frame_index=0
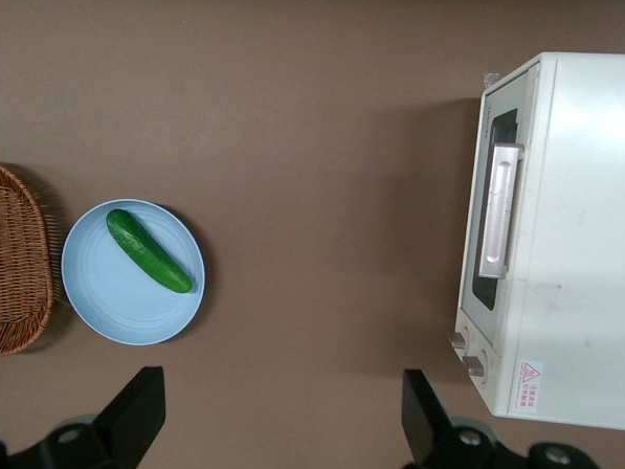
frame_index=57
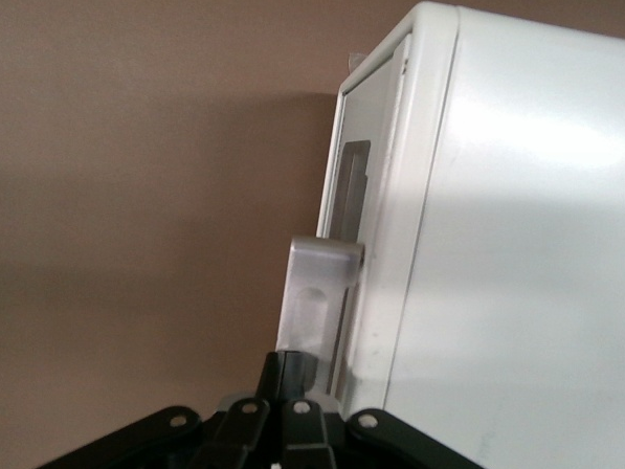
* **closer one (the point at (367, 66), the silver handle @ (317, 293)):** The silver handle @ (317, 293)
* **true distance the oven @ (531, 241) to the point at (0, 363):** 41 centimeters
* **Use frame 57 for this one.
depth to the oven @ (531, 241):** 14 centimeters
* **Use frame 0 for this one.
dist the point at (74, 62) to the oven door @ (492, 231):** 63 centimeters
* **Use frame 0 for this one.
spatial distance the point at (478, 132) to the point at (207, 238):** 42 centimeters
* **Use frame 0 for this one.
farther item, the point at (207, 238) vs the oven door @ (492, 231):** The point at (207, 238)
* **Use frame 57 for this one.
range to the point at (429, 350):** 14 centimeters
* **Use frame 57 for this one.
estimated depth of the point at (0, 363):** 34 centimeters
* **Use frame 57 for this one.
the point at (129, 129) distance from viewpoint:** 31 centimeters
